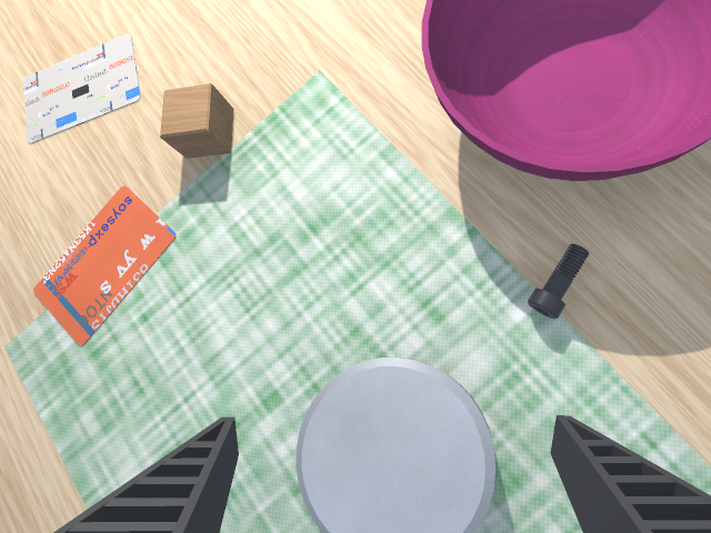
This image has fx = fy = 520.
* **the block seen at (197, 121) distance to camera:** 11 inches.
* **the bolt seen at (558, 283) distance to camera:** 9 inches.
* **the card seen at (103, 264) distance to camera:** 12 inches.
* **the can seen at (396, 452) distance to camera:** 8 inches.
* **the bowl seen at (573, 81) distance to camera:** 11 inches.
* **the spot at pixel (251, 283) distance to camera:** 11 inches.
